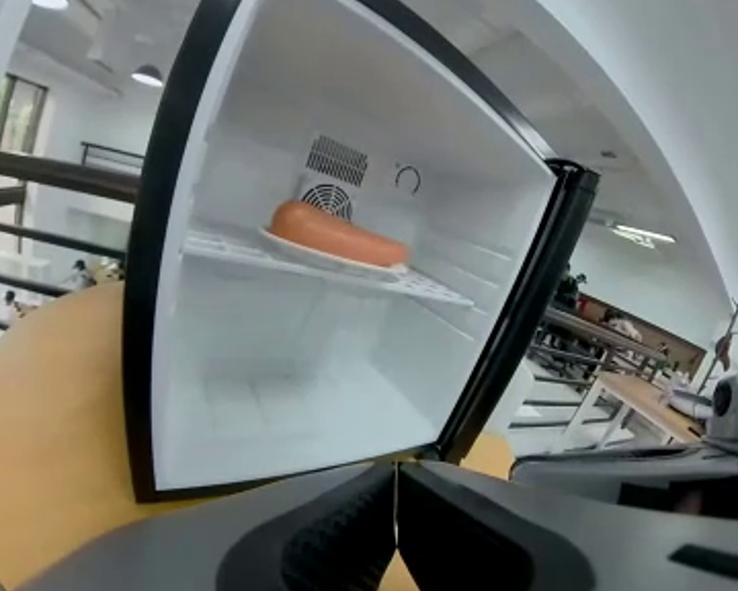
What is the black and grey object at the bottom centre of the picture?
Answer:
It is the gripper that the camera is mounted on.
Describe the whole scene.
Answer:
A small fridge with a black frame and a white interior stands open on a light wooden table, with a sausage on a white plate on its shelf. The dark jaws of a gripper are in front of it. Behind is a bright indoor space with railings, tables and ceiling lights.
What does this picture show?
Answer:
It shows a gripper in front of an open mini fridge that holds a sausage on a plate.
How far is the plate at 337,261 to pixel 667,156 (cm)? Tell me briefly.
Answer:
Just about 232.2cm.
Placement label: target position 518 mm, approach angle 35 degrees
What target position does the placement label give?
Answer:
The label gives a target position of 518 mm.
